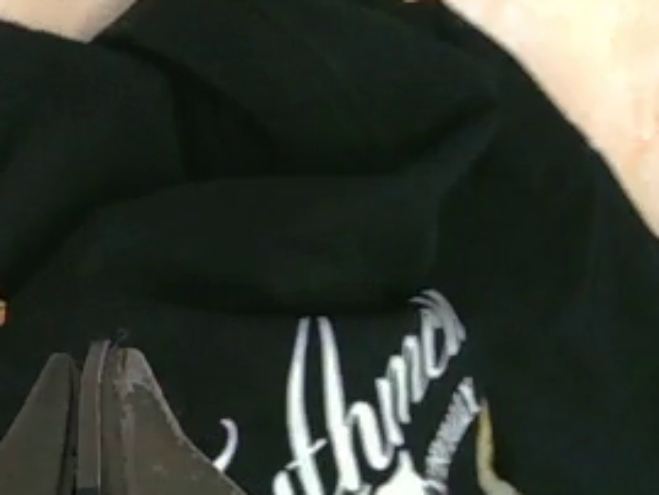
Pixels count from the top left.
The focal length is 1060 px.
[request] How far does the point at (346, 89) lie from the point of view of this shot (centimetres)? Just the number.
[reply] 29.9
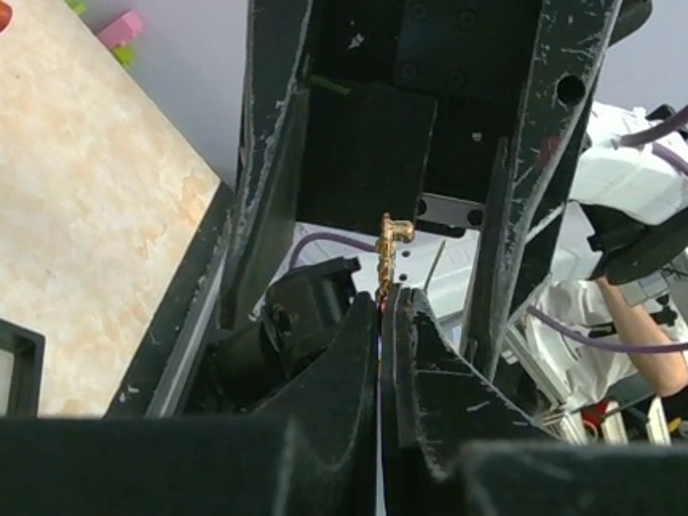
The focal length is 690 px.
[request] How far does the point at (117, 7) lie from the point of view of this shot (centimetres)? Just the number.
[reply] 75.1
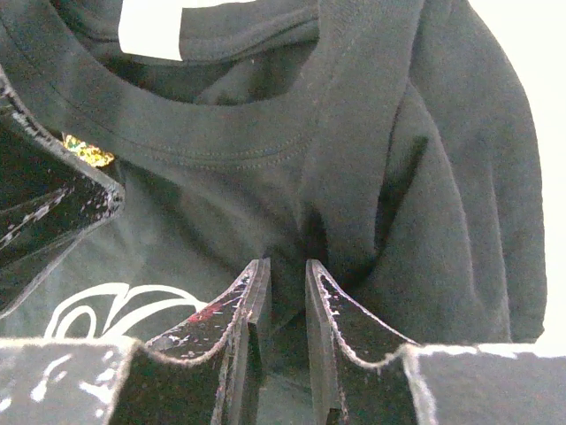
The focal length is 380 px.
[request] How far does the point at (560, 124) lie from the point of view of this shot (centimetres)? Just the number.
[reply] 14.4
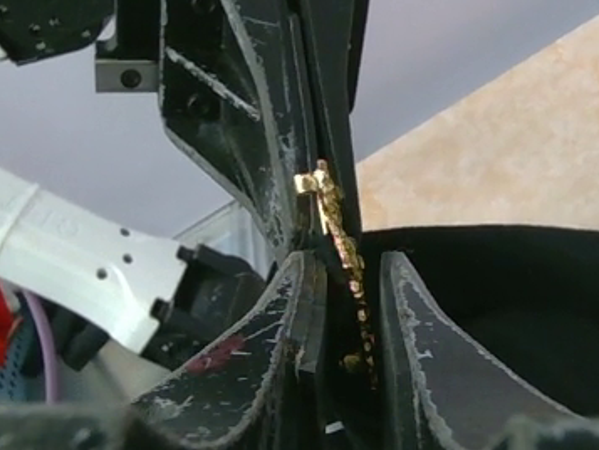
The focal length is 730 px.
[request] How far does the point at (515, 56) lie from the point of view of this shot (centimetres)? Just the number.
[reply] 76.8
